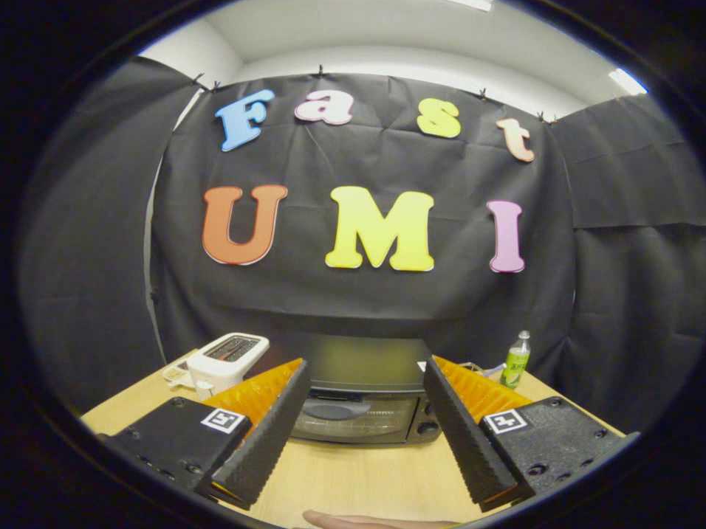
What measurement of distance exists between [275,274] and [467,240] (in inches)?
26.41

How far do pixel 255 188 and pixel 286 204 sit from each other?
0.15 metres

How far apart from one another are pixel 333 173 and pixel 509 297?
0.85 m

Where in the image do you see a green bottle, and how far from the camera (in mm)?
(516,360), 435 mm

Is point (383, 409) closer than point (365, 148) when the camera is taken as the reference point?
Yes

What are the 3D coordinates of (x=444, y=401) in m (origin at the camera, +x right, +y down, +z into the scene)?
(0.043, 0.076, 0.093)

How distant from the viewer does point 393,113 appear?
838 mm

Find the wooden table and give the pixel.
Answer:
(349, 477)

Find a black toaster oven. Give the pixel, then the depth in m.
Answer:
[365,393], 0.263 m

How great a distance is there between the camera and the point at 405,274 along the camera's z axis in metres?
0.78

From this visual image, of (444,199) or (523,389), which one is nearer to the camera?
(523,389)

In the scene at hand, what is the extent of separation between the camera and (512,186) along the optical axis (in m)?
0.80

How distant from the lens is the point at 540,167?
2.573 feet

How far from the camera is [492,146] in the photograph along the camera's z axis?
82.1 centimetres

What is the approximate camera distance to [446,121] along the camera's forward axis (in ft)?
2.73

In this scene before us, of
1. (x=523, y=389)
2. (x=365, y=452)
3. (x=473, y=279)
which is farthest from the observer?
(x=473, y=279)

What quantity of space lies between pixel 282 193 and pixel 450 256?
2.101 ft

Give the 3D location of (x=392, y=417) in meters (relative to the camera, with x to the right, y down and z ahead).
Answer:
(0.049, 0.238, 0.262)

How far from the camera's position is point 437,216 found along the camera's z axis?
2.659 ft

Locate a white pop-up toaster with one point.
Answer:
(226, 362)

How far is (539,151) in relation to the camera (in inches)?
31.27
